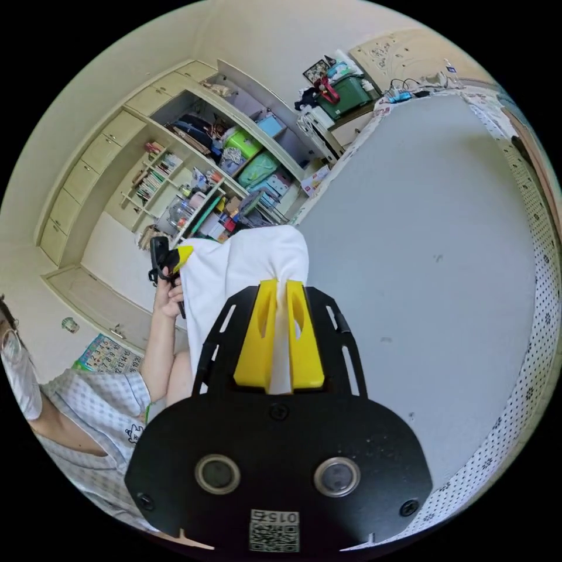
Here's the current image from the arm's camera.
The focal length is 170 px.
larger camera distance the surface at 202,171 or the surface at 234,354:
The surface at 202,171
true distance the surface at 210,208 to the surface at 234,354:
2.33 metres
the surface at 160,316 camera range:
0.36 metres
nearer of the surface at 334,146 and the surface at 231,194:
The surface at 334,146
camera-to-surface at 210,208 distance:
1.92 metres
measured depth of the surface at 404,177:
0.24 metres
